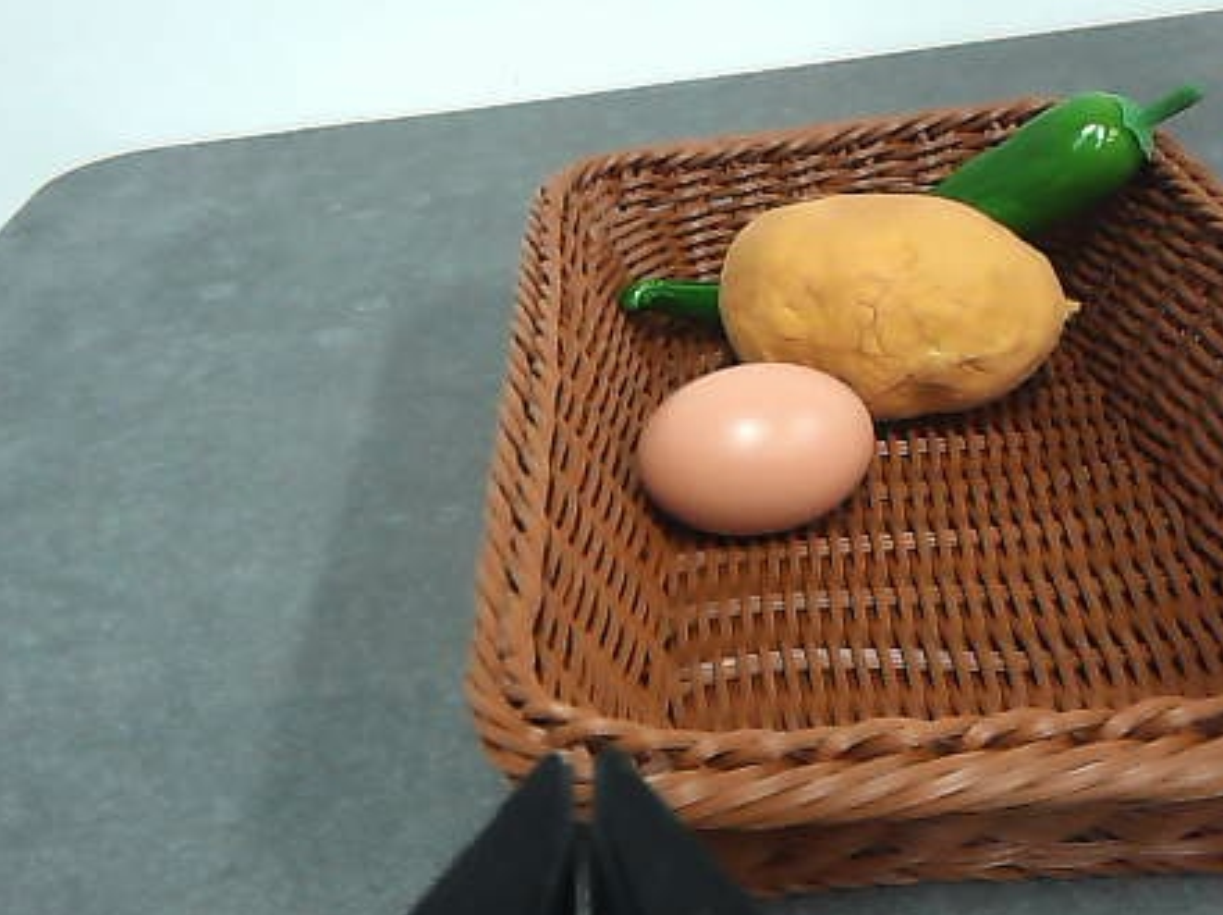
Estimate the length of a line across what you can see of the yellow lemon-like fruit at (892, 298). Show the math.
Real span ~ 8.9 cm
Edge pixels: (739, 233), (1040, 362)
Apparent span = sqrt((1040 - 739)**2 + (362 - 233)**2) = 327 px
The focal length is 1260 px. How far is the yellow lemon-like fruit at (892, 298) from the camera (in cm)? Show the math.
Depth = focal length * real span / apparent span = 1260 * 8.9 / 327 = 34.3 cm
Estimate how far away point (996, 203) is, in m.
0.38
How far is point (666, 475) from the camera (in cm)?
30.9
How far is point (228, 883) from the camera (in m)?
0.27
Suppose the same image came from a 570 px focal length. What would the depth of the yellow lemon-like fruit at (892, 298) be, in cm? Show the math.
Depth = focal length * real span / apparent span = 570 * 8.9 / 327 = 15.5 cm
